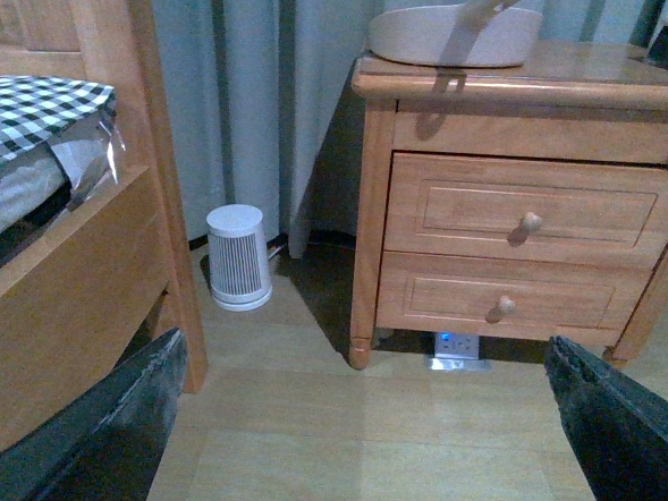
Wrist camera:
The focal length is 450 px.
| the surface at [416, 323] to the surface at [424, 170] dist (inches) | 10 |
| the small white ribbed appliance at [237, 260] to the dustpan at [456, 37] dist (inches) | 22 |
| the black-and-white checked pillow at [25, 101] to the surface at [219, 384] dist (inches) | 21 |
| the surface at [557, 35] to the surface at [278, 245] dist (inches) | 28 |
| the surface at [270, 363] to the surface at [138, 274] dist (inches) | 15 |
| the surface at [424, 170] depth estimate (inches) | 23 |
